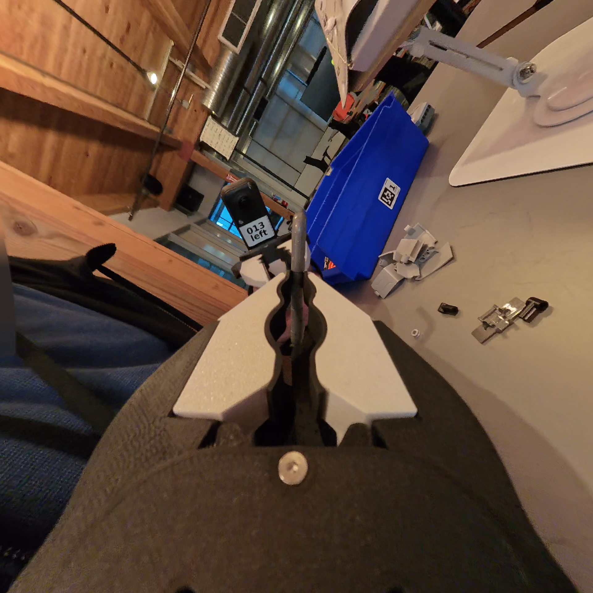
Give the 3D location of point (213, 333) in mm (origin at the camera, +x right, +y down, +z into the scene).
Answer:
(-29, 13, 88)

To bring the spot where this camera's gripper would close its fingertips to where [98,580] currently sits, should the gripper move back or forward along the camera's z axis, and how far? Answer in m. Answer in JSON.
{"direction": "back", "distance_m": 0.116}

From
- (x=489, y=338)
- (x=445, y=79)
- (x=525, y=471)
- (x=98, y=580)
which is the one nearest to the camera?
(x=98, y=580)

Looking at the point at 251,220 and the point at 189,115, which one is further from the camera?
the point at 189,115

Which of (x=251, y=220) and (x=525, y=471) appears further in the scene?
(x=251, y=220)

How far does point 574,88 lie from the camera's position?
8.12 inches

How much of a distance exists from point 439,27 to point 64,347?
3.097m

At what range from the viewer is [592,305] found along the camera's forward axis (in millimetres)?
140

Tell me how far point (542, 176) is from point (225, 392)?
290 millimetres

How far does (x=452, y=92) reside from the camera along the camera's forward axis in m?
0.434

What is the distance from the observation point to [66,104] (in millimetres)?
2175

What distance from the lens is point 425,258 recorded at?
0.275m

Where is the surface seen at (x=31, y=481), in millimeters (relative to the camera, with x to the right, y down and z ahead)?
(-173, 121, 163)

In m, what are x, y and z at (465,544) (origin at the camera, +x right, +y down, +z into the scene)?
(0.028, 0.040, 0.041)

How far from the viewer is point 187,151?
4.579 metres

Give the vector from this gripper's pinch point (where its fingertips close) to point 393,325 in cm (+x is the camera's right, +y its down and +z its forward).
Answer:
(10.8, 4.7, 12.7)

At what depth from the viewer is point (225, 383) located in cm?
7.0

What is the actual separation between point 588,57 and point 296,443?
453 millimetres

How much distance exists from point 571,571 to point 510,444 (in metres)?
0.049

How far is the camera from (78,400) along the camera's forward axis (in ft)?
0.683

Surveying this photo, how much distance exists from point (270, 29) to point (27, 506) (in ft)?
19.955

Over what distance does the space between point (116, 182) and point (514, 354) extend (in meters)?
5.247

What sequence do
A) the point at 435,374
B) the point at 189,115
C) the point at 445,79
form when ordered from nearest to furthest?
the point at 435,374 < the point at 445,79 < the point at 189,115

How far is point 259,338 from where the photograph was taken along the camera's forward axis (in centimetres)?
8.5

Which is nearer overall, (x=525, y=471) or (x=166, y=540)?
(x=166, y=540)

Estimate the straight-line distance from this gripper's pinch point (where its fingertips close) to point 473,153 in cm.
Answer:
29.9

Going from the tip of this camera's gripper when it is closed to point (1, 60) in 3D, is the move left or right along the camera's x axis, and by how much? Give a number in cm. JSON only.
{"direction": "left", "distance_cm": 207.3}
